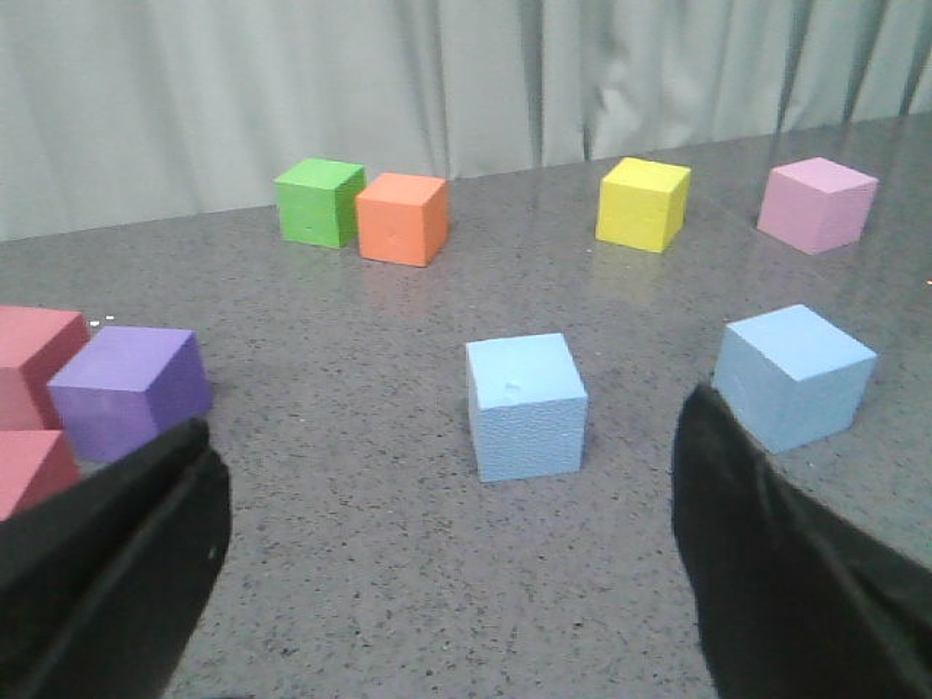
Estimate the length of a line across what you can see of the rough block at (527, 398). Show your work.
Physical size ≈ 8.2 cm
Endpoints: (520, 337), (536, 476)
Size in the image = √((536 − 520)² + (476 − 337)²) = 140 px
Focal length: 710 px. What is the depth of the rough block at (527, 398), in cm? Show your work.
Depth = focal length × physical size / size in the image = 710 × 8.2 / 140 = 41.6 cm
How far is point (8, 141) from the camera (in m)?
0.649
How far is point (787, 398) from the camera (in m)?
0.407
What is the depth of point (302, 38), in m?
0.680
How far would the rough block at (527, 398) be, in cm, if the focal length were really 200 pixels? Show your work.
Depth = focal length × physical size / size in the image = 200 × 8.2 / 140 = 11.7 cm
